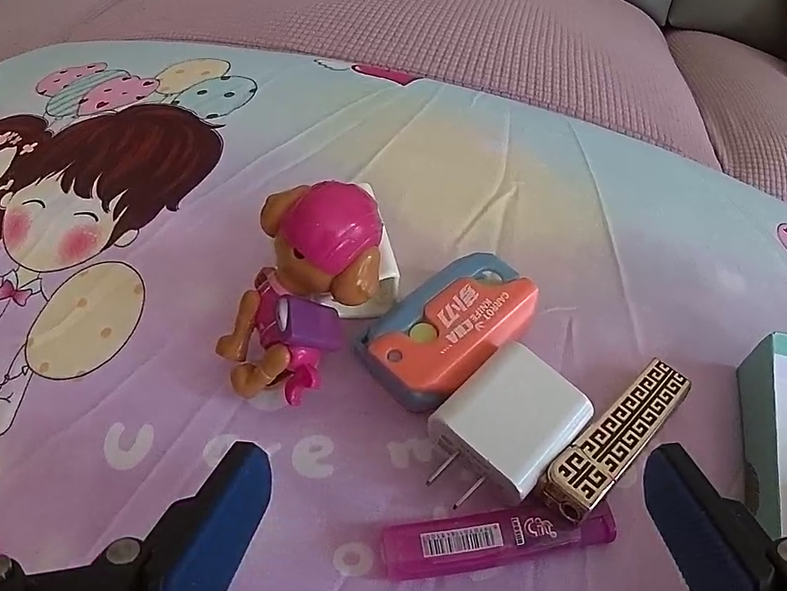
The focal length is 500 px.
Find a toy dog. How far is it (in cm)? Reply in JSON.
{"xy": [323, 228], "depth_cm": 15.2}
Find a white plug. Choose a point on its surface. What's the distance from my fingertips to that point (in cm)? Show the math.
Where the fingertips would meet: pixel (453, 443), depth ≈ 13.1 cm
White plug: pixel (517, 411), depth ≈ 16.1 cm
Ahead = object depth - fingertip depth = 16.1 - 13.1 = 3.0 cm
Right of the fingertips ≈ 2.1 cm
Down from the fingertips ≈ -0.2 cm
Total distance = √(ahead² + right² + down²) = √(3.0² + 2.1² + (-0.2)²) = 3.7 cm
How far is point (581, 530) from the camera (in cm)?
15.4
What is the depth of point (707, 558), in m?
0.078
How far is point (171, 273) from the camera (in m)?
0.197
